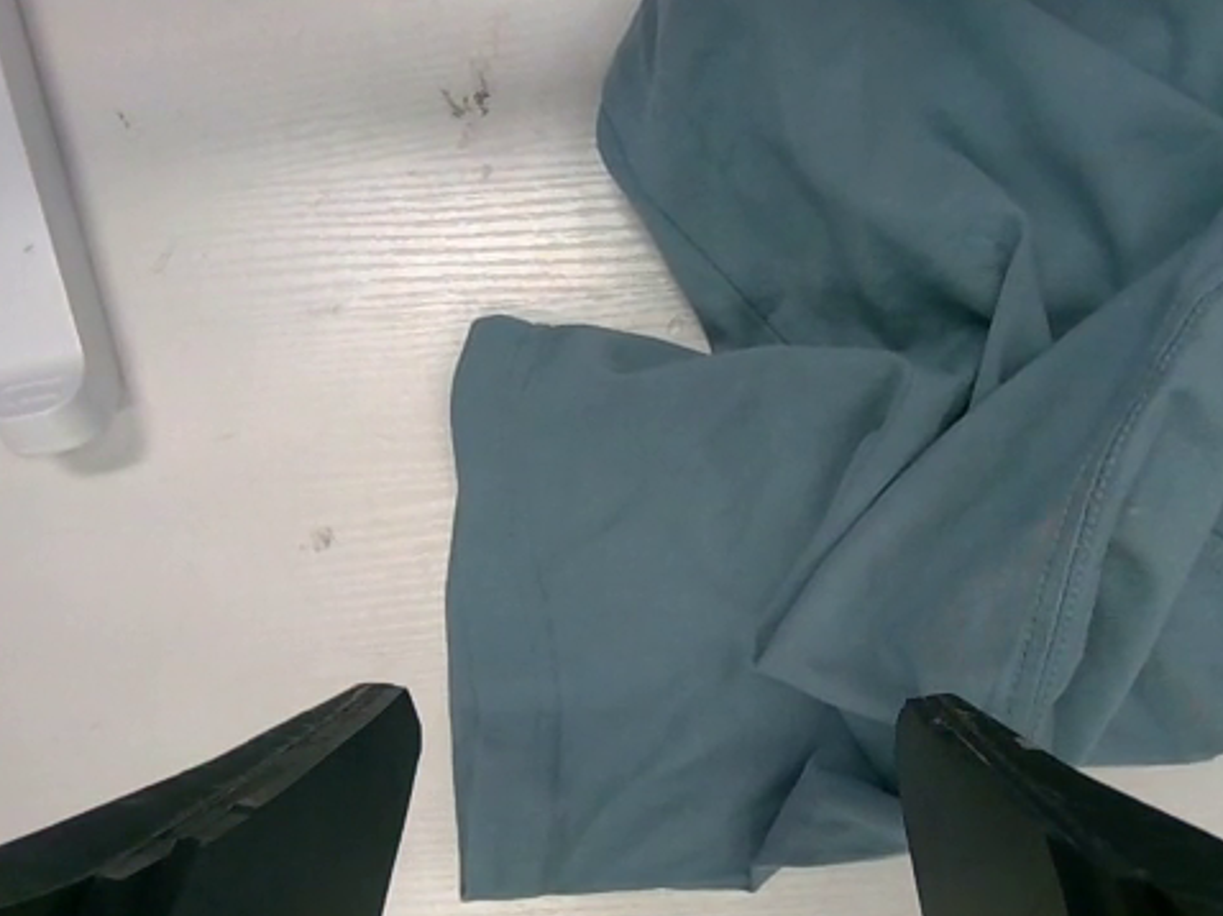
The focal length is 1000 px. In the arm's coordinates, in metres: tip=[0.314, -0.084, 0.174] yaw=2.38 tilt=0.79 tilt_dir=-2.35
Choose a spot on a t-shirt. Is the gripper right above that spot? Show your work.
T-shirt: pixel (955, 428)
Spot straight below the gripper: (665, 603)
Gap right in the image ≈ 0.075 m
Gap up in the image ≈ 0.049 m
Image right, in the arm's axes = (cos(yaw), sin(yaw)) = (cos(2.38), sin(2.38)) = (-0.724, 0.690)
Image up, in the arm's axes = (-sin(yaw), cos(yaw)) = (-0.690, -0.724)
Move = gap right * image right + gap up * image up = 0.075 * (-0.724, 0.690) + 0.049 * (-0.690, -0.724) = (-0.088, 0.016) m
New position = tip + move = (0.314, -0.084) + (-0.088, 0.016) = (0.226, -0.068) m
Length of the move = sqrt((-0.088)^2 + 0.016^2) = 0.089 m
Lined up (within 0.02 m)? 0.089 >= 0.02, so no
